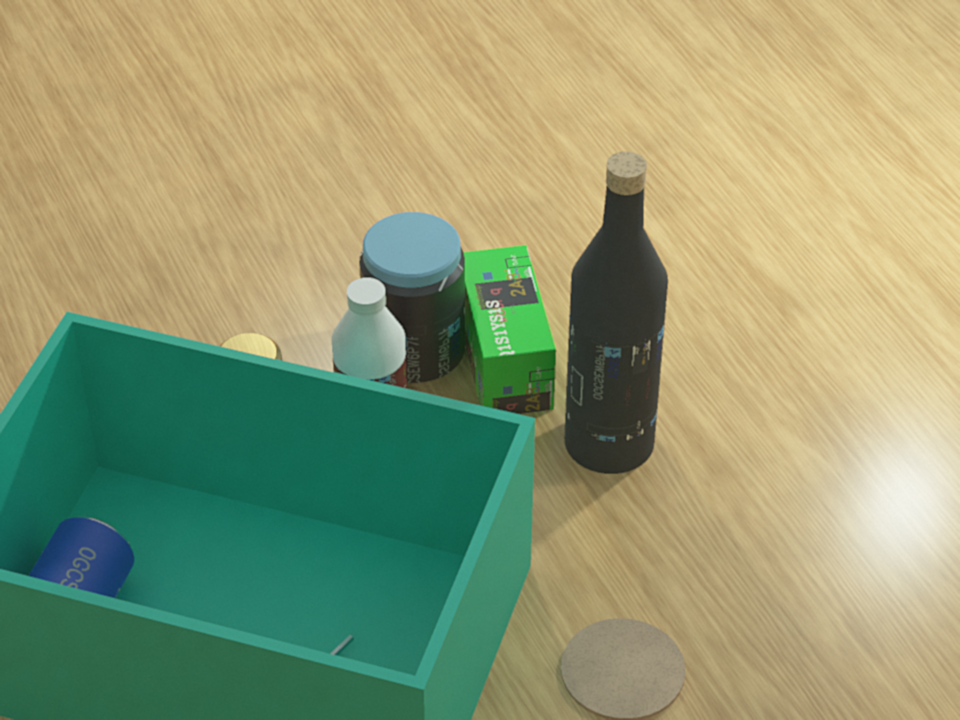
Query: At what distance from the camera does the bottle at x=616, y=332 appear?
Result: 1.72 metres
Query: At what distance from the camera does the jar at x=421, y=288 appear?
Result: 1.83 metres
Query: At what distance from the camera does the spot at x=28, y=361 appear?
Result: 1.92 metres
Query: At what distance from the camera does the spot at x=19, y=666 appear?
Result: 1.60 metres
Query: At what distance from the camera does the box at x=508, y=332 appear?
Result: 1.84 metres
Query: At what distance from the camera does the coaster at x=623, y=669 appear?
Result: 1.68 metres
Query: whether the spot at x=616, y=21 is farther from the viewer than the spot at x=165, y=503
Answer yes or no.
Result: Yes
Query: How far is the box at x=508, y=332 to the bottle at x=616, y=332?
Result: 0.15 metres
